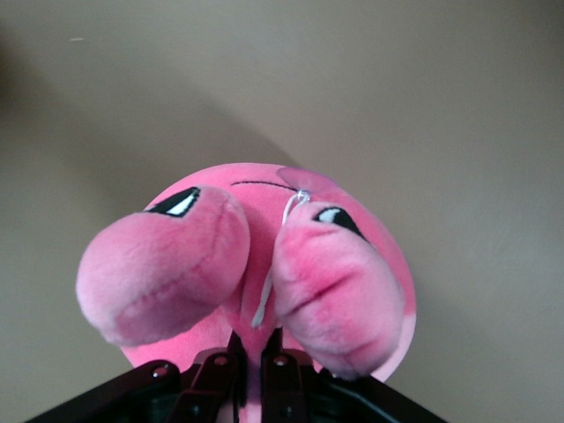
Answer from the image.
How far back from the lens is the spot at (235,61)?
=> 28.3 centimeters.
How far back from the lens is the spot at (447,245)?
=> 30.5 centimeters.
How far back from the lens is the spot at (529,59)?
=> 26.5 centimeters.
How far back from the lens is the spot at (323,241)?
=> 10.9 centimeters.
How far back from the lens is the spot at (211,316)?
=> 14.0 centimeters.
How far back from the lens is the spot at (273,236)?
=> 14.1 centimeters.
